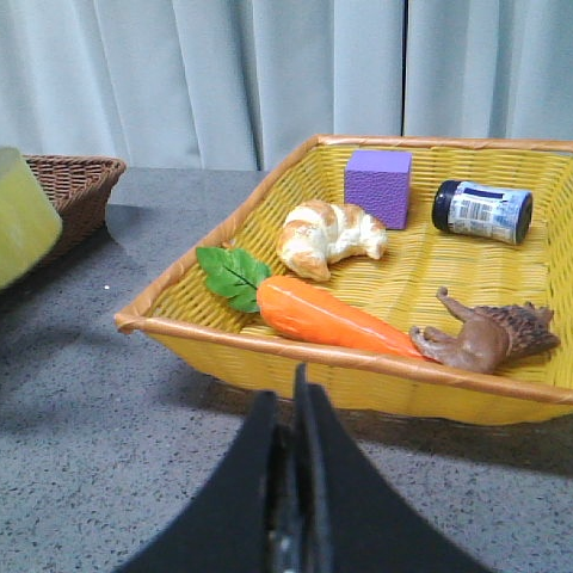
The z-distance from the camera to the purple block is 56 cm.
Looking through the camera, the croissant is about 51 cm away.
The dark bottle and the carrot differ in depth, and the closer of them is the carrot.
